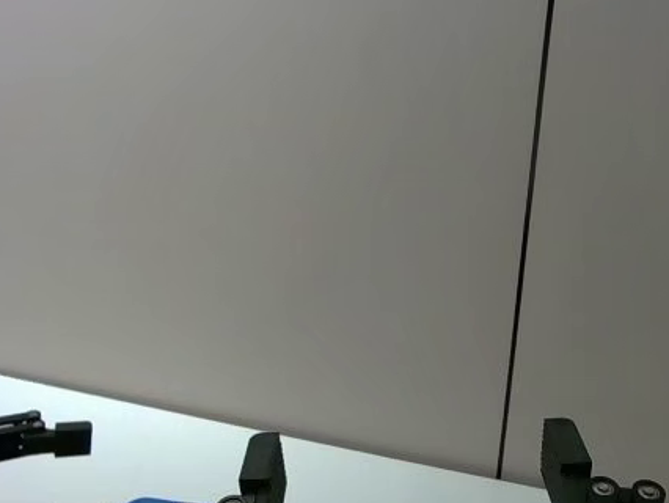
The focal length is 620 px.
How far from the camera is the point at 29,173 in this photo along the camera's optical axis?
2.128 ft

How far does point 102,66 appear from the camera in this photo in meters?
0.58

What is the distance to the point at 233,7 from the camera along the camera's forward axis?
513mm

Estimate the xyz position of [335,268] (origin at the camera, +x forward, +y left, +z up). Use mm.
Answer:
(553, -2, -15)

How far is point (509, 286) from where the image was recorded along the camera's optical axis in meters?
0.50

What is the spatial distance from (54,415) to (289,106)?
0.42m

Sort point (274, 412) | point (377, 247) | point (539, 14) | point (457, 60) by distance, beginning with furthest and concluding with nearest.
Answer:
point (274, 412) → point (377, 247) → point (457, 60) → point (539, 14)

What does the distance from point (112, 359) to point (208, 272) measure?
17.9 centimetres

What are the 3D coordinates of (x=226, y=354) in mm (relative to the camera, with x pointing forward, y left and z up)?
(635, 108, -105)

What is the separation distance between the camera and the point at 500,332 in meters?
0.51

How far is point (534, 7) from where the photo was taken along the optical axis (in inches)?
16.81

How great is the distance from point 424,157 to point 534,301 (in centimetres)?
14.6

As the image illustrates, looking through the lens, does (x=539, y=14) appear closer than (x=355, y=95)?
Yes

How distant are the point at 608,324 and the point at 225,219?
346 mm

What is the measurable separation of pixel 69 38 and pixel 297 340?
1.106 feet

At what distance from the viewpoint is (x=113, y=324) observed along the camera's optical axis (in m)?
0.68

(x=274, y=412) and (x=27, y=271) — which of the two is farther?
(x=27, y=271)

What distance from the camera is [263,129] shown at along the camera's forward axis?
0.54 meters

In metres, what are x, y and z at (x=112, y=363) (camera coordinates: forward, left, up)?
(0.700, 0.243, -0.125)

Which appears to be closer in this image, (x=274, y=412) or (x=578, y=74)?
(x=578, y=74)

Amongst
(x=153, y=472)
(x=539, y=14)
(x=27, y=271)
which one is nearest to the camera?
(x=539, y=14)

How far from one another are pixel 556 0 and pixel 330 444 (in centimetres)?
44.7

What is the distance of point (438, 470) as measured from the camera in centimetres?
55.8
